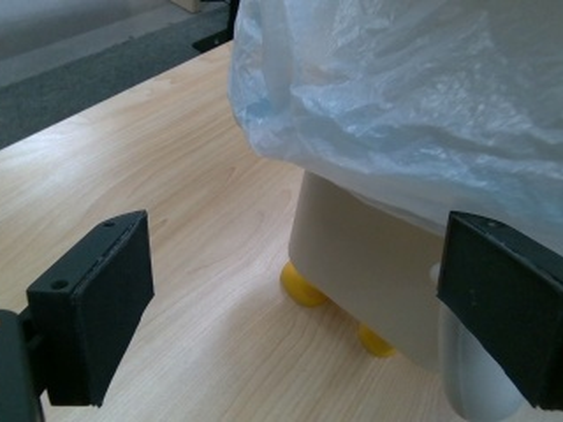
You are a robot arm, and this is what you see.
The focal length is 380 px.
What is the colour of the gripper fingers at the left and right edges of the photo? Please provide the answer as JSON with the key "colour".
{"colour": "black"}

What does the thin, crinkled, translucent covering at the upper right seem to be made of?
The covering seems to be made of thin plastic film.

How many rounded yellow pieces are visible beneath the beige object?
Two rounded yellow pieces are visible beneath the beige object.

Estimate the distance from the camera to the spot at column 365, row 255. Tell me briefly.
The spot at column 365, row 255 sits about 8 in away.

